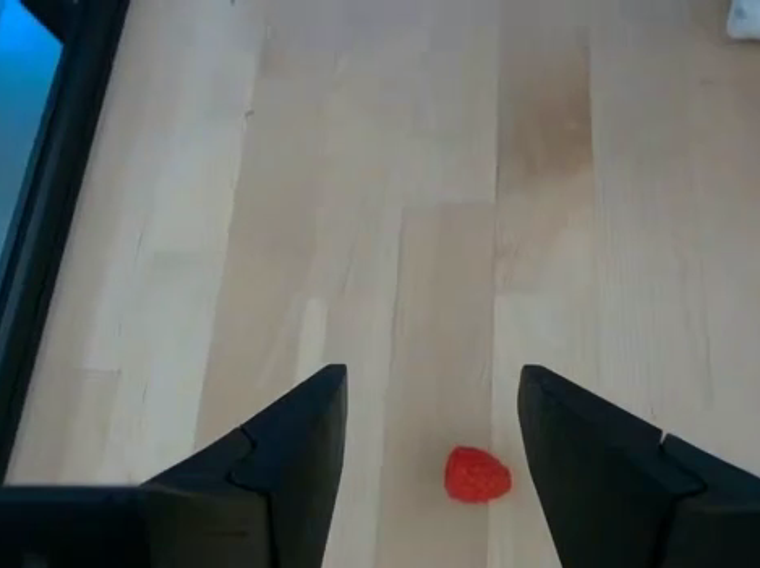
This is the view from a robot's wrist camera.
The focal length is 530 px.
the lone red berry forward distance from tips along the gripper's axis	8 cm
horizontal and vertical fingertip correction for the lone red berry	Right 3 cm, down 9 cm
